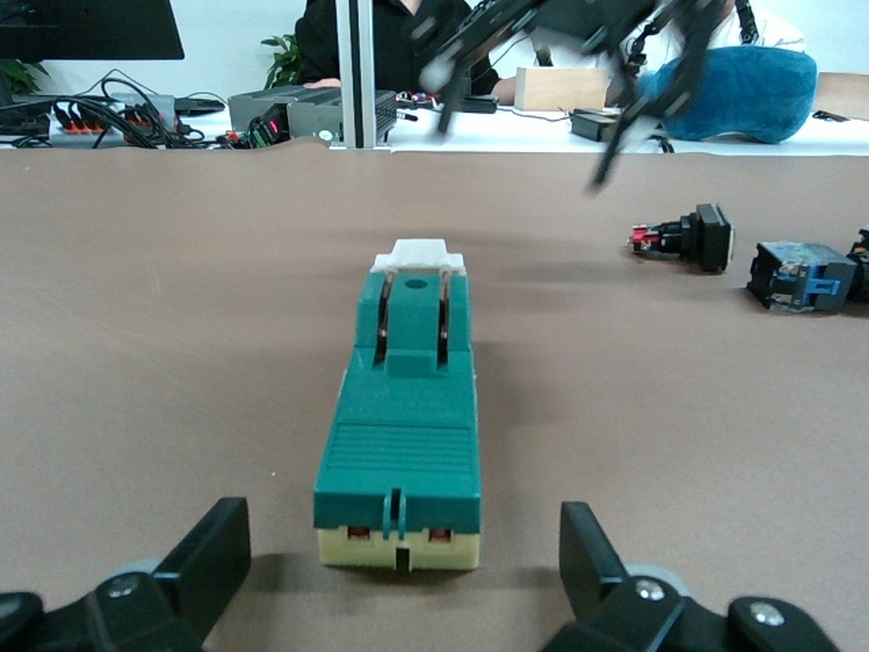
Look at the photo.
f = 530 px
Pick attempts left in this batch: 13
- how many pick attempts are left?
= 13 pick attempts
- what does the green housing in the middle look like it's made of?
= It looks like molded hard plastic.
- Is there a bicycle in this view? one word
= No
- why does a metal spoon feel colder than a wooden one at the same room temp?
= Metal conducts heat away from your hand faster than wood does.
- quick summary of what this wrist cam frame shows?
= A green and cream electrical device sits on a brown work surface in front of black gripper fingers, with smaller black components to the right and a cluttered white bench with people behind.
- How wide is the switch at (401,421) where the fingers would close on it? Give it in m.
= 0.043
